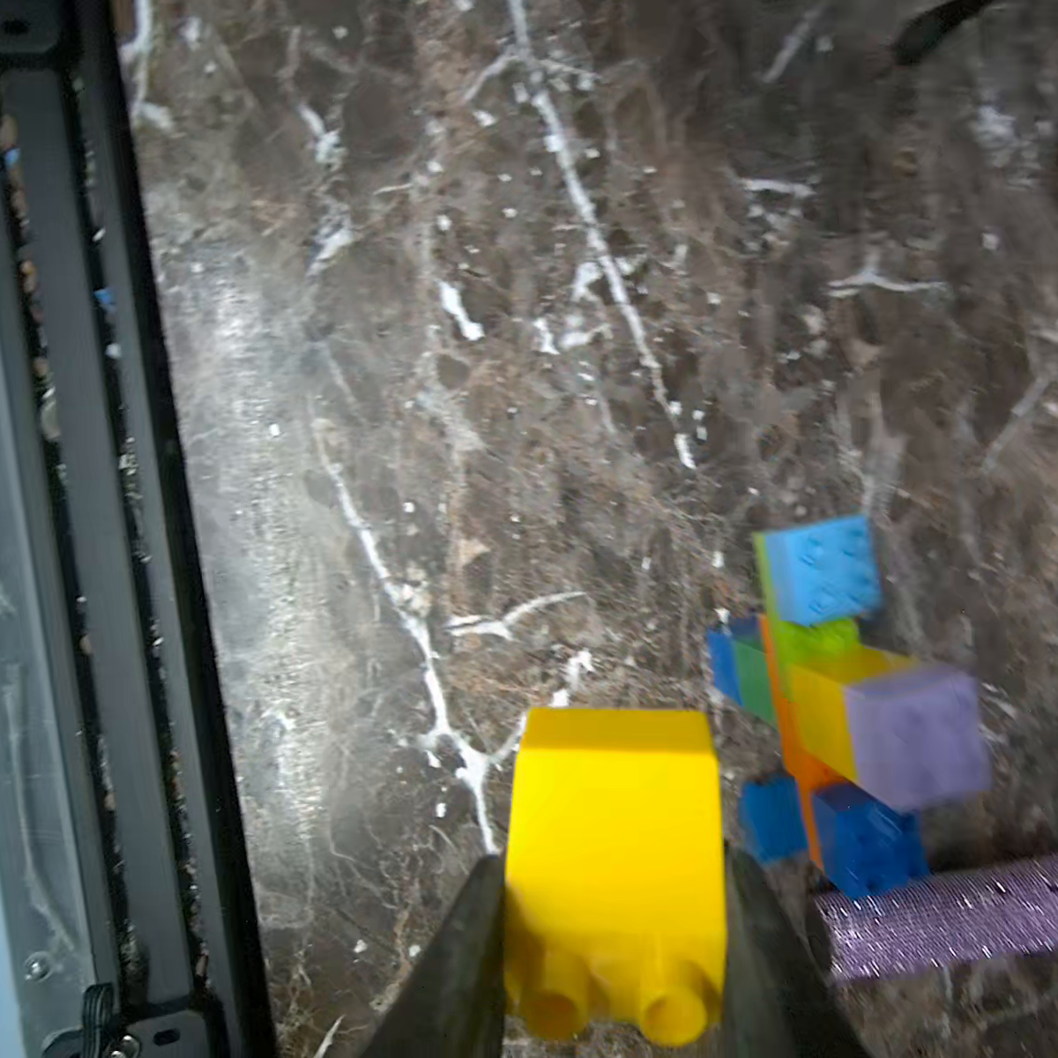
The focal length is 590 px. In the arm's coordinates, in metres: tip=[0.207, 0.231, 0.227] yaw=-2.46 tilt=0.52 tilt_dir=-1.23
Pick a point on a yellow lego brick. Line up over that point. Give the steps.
Yellow lego brick: at (616, 805)
Where the gripper would land: (606, 882)
Gap right in the image ≈ 0.000 m
Gap up in the image ≈ 0.014 m
Image right, in the arm's axes = (cos(yaw), sin(yaw)) = (cos(-2.46), sin(-2.46)) = (-0.777, -0.630)
Image up, in the arm's axes = (-sin(yaw), cos(yaw)) = (0.630, -0.777)
Move = gap right × image right + gap up × image up = 0.000 × (-0.777, -0.630) + 0.014 × (0.630, -0.777) = (0.009, -0.011) m
Target = tip + move = (0.207, 0.231) + (0.009, -0.011) = (0.216, 0.220) m
Length of the move = √(0.009² + (-0.011)²) = 0.014 m
Already lined up (within 0.02 m)? 0.014 < 0.02, so yes
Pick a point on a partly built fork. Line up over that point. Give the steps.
Partly built fork: at (845, 724)
Where the gripper would land: (606, 882)
Gap right in the image ≈ 0.095 m
Gap up in the image ≈ -0.001 m
Image right, in the arm's axes = (cos(yaw), sin(yaw)) = (cos(-2.46), sin(-2.46)) = (-0.777, -0.630)
Image up, in the arm's axes = (-sin(yaw), cos(yaw)) = (0.630, -0.777)
Move = gap right × image right + gap up × image up = 0.095 × (-0.777, -0.630) + (-0.001) × (0.630, -0.777) = (-0.074, -0.059) m
Target = tip + move = (0.207, 0.231) + (-0.074, -0.059) = (0.133, 0.172) m
Length of the move = √((-0.074)² + (-0.059)²) = 0.095 m
Already lined up (within 0.02 m)? 0.095 ≥ 0.02, so no
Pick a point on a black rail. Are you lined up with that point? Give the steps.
Black rail: at (168, 549)
Where the gripper would land: (606, 882)
Gap right in the image ≈ -0.170 m
Gap up in the image ≈ 0.053 m
Image right, in the arm's axes = (cos(yaw), sin(yaw)) = (cos(-2.46), sin(-2.46)) = (-0.777, -0.630)
Image up, in the arm's axes = (-sin(yaw), cos(yaw)) = (0.630, -0.777)
Move = gap right × image right + gap up × image up = -0.170 × (-0.777, -0.630) + 0.053 × (0.630, -0.777) = (0.165, 0.066) m
Target = tip + move = (0.207, 0.231) + (0.165, 0.066) = (0.372, 0.297) m
Length of the move = √(0.165² + 0.066²) = 0.178 m
Lined up (within 0.02 m)? 0.178 ≥ 0.02, so no
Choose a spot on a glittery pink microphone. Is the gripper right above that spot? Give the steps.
Glittery pink microphone: at (982, 911)
Where the gripper would land: (606, 882)
Gap right in the image ≈ 0.240 m
Gap up in the image ≈ -0.124 m
Image right, in the arm's axes = (cos(yaw), sin(yaw)) = (cos(-2.46), sin(-2.46)) = (-0.777, -0.630)
Image up, in the arm's axes = (-sin(yaw), cos(yaw)) = (0.630, -0.777)
Move = gap right × image right + gap up × image up = 0.240 × (-0.777, -0.630) + (-0.124) × (0.630, -0.777) = (-0.265, -0.055) m
Target = tip + move = (0.207, 0.231) + (-0.265, -0.055) = (-0.058, 0.176) m
Length of the move = √((-0.265)² + (-0.055)²) = 0.271 m
Lined up (within 0.02 m)? 0.271 ≥ 0.02, so no
